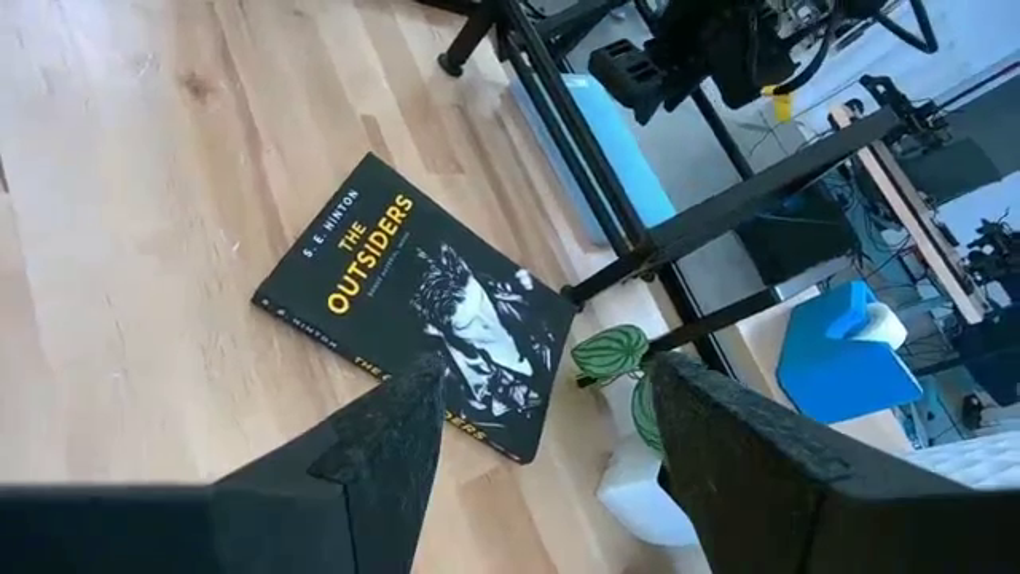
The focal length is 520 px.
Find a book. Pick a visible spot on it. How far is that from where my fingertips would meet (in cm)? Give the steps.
Where the fingertips would meet: at (558, 371), depth: about 10.9 cm
Book: at (391, 284), depth: about 34.7 cm
Forward = object depth - fingertip depth = 34.7 - 10.9 = 23.8 cm
Right of the fingertips: about -8.9 cm
Down from the fingertips: about -1.8 cm
Distance = sqrt(forward^2 + right^2 + down^2) = sqrt(23.8^2 + (-8.9)^2 + (-1.8)^2) = 25.5 cm
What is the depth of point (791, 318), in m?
0.401
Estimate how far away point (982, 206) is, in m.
2.958
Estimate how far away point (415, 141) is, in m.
0.451
